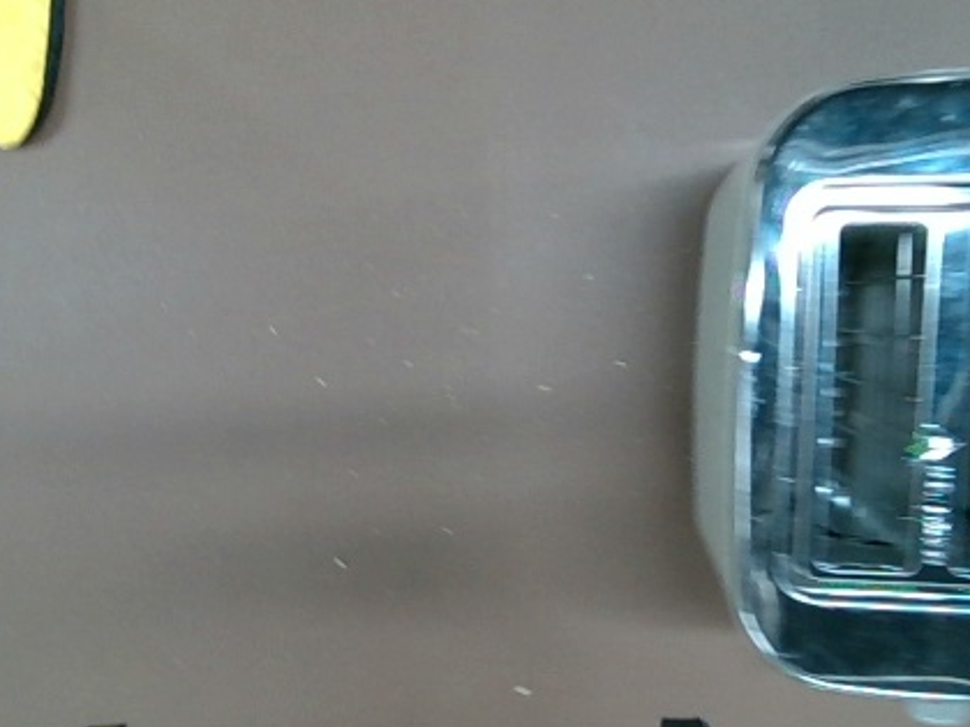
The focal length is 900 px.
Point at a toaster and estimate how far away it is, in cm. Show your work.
Position in the image: (936, 481)
Edge pixels: (914, 699), (944, 74)
Span in the image = √((944 - 914)² + (699 - 74)²) = 626 px
Actual span ≈ 24.5 cm
Distance from the camera = focal length · actual span / span in the image = 900 · 24.5 / 626 = 35.2 cm
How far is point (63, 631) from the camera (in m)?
0.622
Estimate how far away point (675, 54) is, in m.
0.512
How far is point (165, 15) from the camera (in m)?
0.560
